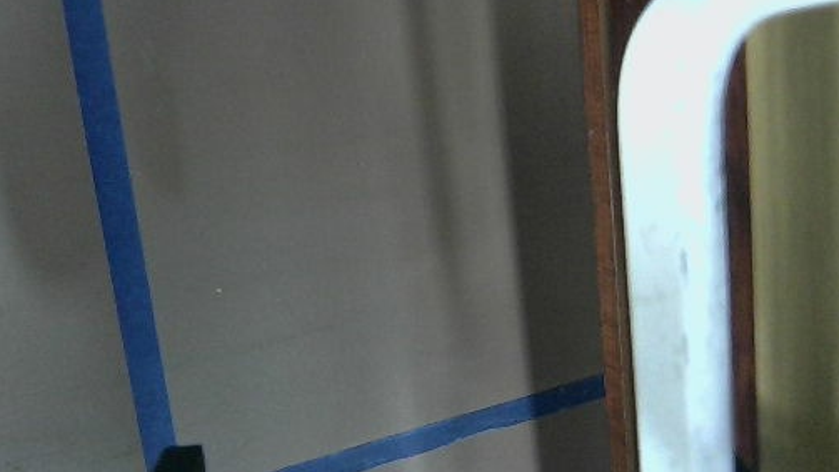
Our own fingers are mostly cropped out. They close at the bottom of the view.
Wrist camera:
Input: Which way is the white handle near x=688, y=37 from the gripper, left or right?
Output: right
